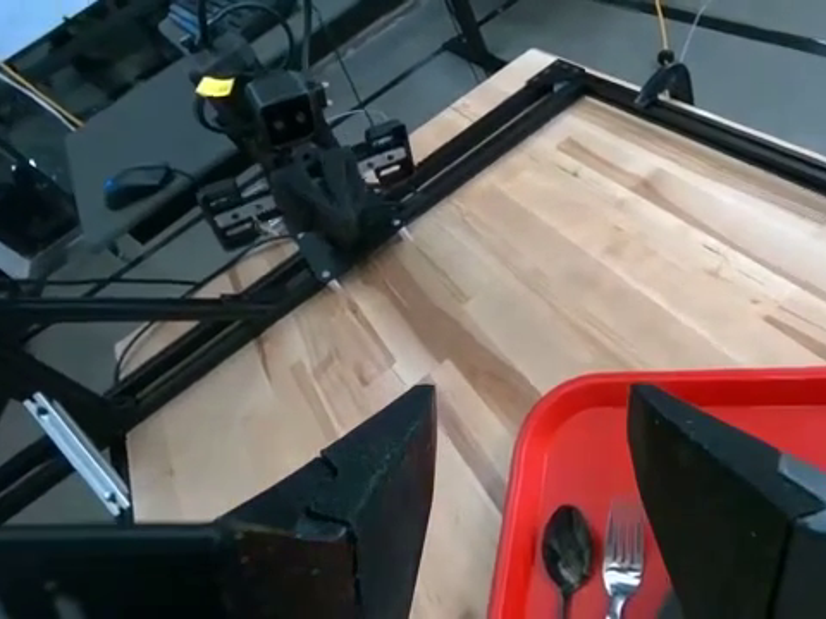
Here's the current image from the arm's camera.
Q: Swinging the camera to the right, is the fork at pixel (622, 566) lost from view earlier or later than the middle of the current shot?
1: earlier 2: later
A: 2: later
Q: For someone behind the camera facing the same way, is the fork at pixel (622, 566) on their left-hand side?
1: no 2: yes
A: 1: no
